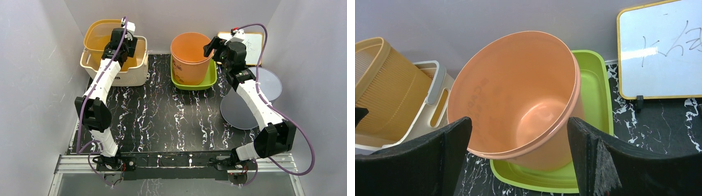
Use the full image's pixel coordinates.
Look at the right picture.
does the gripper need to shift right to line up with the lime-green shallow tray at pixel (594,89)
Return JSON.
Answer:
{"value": true}
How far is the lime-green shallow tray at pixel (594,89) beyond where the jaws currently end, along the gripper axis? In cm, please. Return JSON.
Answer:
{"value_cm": 25.3}
